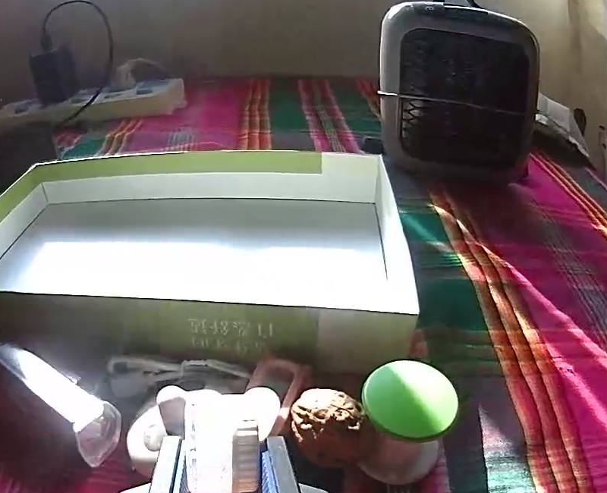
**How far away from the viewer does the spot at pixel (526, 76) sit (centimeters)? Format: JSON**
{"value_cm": 29.2}

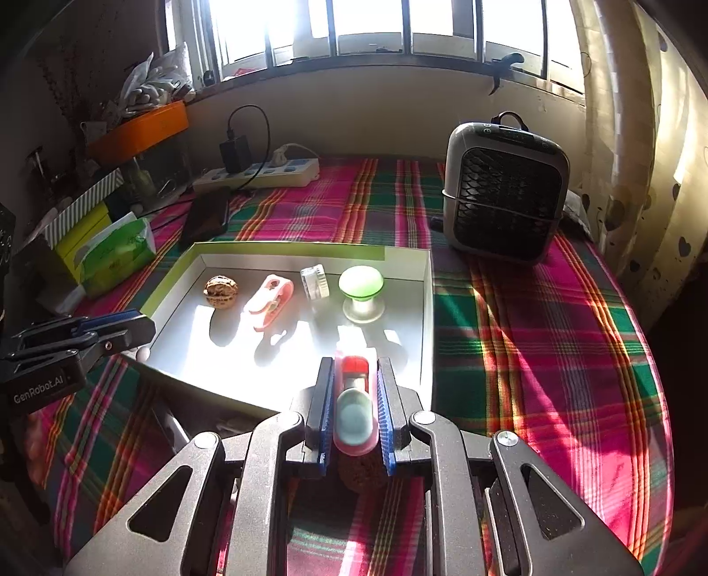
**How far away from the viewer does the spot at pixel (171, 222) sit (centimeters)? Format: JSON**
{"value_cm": 38.5}

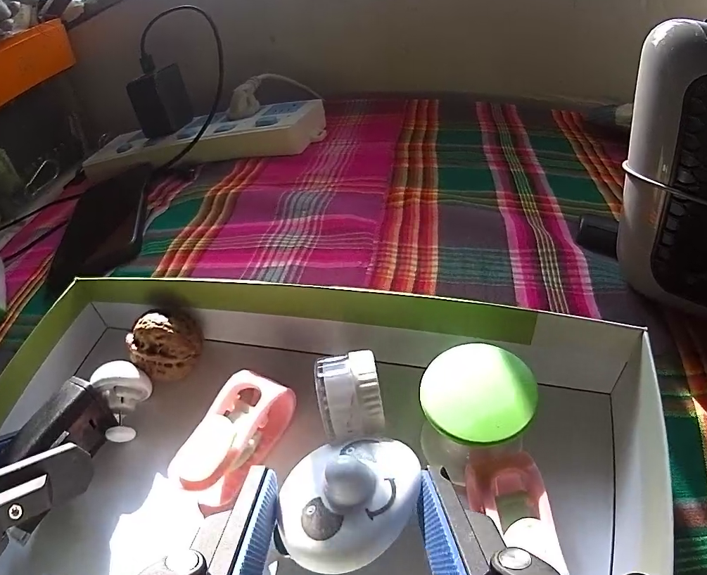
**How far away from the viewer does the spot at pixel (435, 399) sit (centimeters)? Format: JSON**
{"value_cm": 11.2}

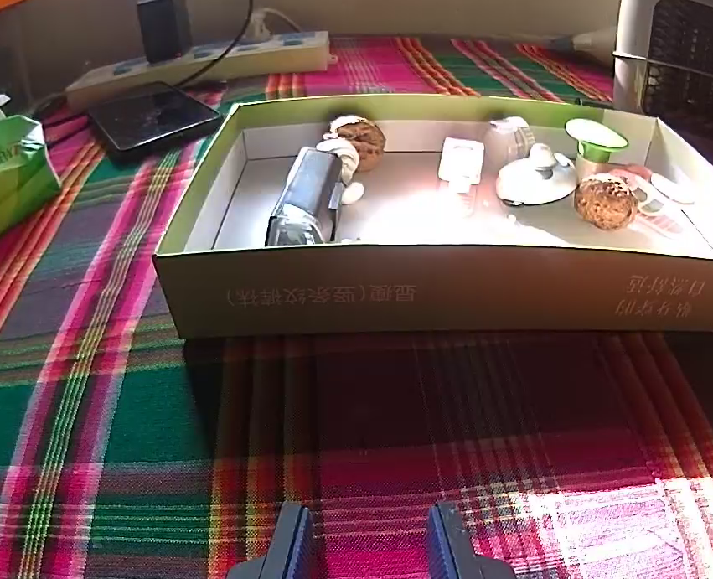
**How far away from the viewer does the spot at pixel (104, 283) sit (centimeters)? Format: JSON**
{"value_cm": 20.6}

